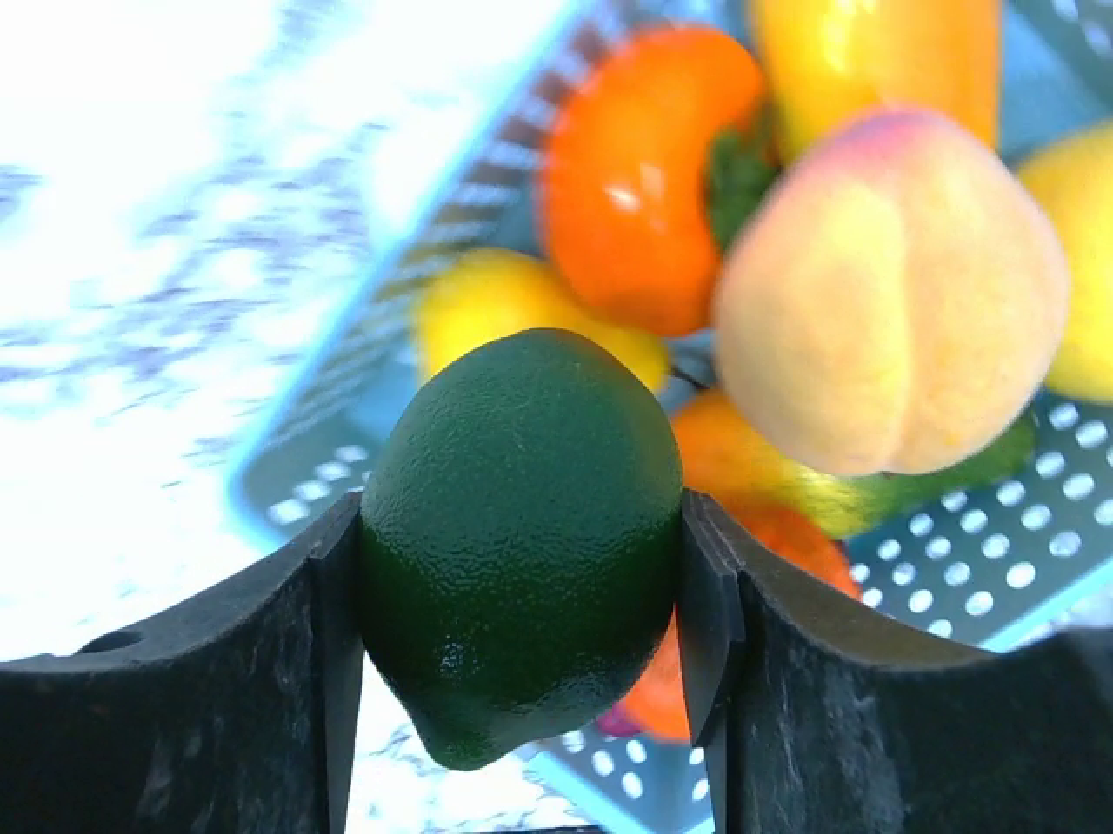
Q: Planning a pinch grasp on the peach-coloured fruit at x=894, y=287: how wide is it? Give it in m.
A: 0.08 metres
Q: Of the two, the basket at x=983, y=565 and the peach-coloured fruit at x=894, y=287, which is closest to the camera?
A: The peach-coloured fruit
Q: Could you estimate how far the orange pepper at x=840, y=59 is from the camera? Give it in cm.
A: 18 centimetres
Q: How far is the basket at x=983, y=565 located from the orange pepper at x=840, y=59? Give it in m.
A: 0.16 metres
